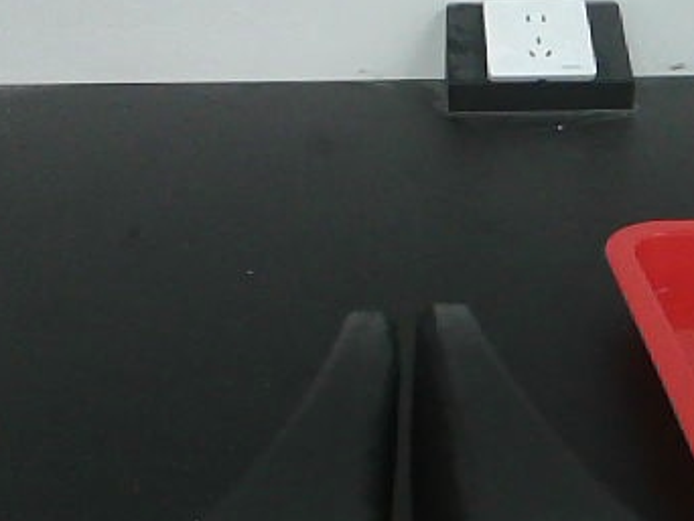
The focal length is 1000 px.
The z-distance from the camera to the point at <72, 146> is 29.5 inches.
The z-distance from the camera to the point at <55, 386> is 18.7 inches.
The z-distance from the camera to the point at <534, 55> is 30.6 inches.
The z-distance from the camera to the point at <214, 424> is 17.4 inches.
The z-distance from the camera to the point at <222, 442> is 17.0 inches.
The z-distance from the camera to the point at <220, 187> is 26.5 inches.
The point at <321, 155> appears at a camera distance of 28.1 inches.
